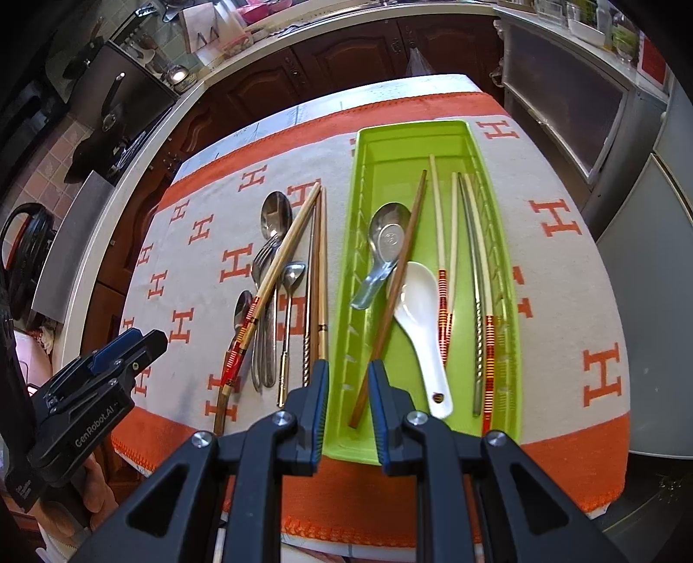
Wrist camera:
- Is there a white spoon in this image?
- Yes.
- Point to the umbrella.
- No umbrella in this image.
